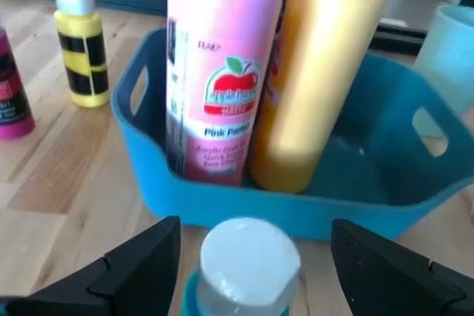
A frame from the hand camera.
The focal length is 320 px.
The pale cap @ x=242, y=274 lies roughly 0.032 m from the fingertips.
